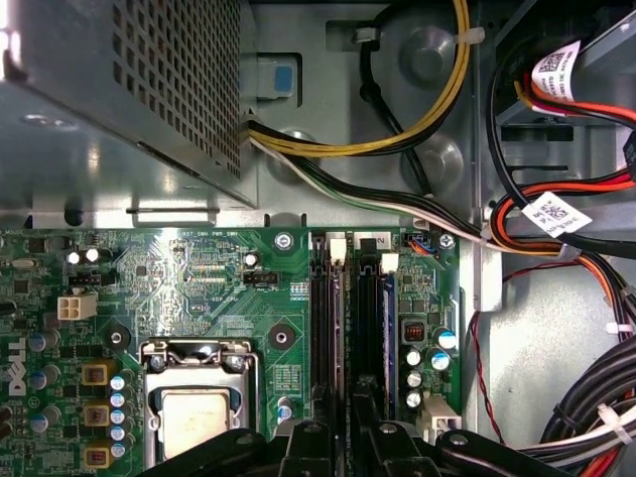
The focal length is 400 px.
<question>Estimate depth: the processor socket @ (198, 405).
A) 8.3 cm
B) 4.0 cm
C) 17.3 cm</question>
<answer>C</answer>
<question>Camera distance of the surface at (181, 348)?
A) 9.1 cm
B) 4.7 cm
C) 34.4 cm
D) 17.7 cm</question>
<answer>D</answer>
<question>From the camera, how far is the surface at (567, 447)?
A) 12.6 cm
B) 18.9 cm
C) 8.4 cm
D) 5.6 cm</question>
<answer>A</answer>
<question>Distance of the surface at (567, 447) relative to the processor socket @ (198, 405)?
A) 14.1 cm
B) 31.0 cm
C) 149.4 cm
D) 68.1 cm</question>
<answer>A</answer>
